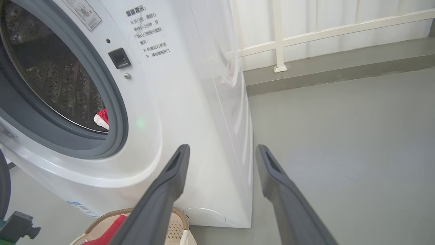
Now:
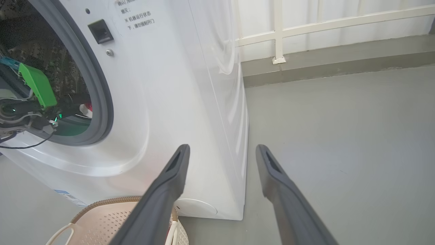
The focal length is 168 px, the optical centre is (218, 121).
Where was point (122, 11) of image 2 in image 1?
[141, 42]
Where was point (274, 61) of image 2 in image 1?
[275, 69]
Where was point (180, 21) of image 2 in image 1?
[192, 50]
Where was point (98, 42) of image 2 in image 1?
[116, 67]
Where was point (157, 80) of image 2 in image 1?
[171, 99]
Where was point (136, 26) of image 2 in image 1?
[153, 54]
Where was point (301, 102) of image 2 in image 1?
[304, 109]
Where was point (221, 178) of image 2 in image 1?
[229, 187]
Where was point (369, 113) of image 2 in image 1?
[372, 118]
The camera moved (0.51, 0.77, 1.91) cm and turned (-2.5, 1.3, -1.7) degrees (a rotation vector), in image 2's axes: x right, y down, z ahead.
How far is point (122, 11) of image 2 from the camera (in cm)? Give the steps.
Same point in image 1: (141, 42)
Lens distortion: too large to triangulate
Depth by eye ≈ 14.3 cm
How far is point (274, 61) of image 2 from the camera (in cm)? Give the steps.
Same point in image 1: (275, 69)
Lens distortion: small
With the camera's turn undone = (275, 69) rotated by (2.5, -1.3, 1.7) degrees = (273, 63)
Parallax in y = 63 - 61 = 2 px, too small to triangulate
Depth by eye ≈ 96.2 cm
